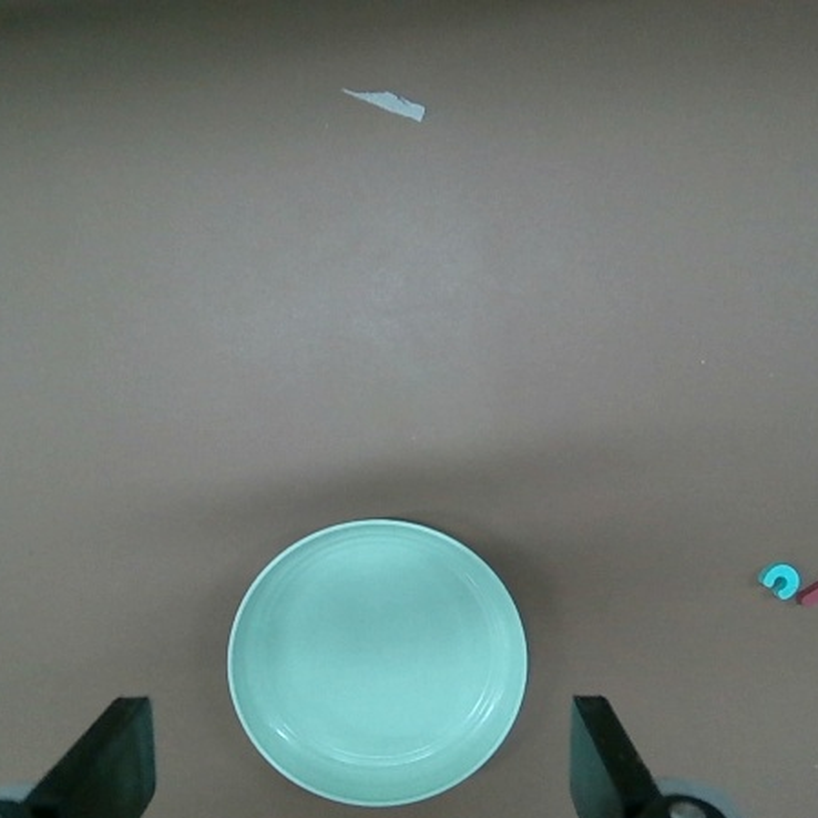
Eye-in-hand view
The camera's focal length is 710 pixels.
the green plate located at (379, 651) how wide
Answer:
about 19.6 cm
